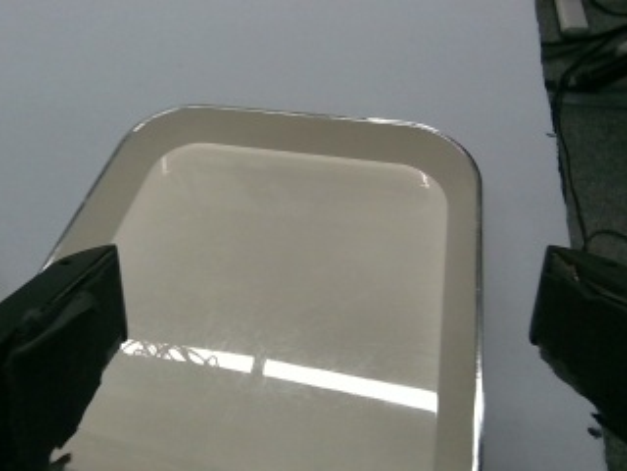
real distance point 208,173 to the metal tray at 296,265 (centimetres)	6.4
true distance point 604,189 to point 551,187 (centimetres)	100.5
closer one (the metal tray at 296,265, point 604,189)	metal tray at 296,265
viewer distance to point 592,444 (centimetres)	13.3
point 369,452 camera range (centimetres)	13.2
